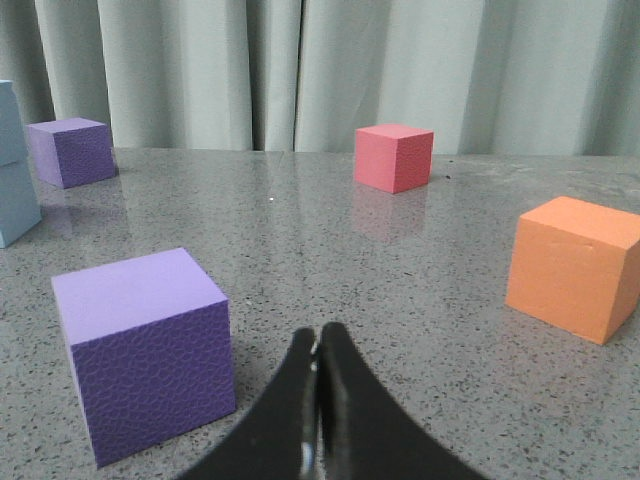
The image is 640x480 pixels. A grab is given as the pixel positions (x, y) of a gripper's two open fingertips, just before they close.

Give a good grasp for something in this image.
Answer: [[49, 342], [244, 352]]

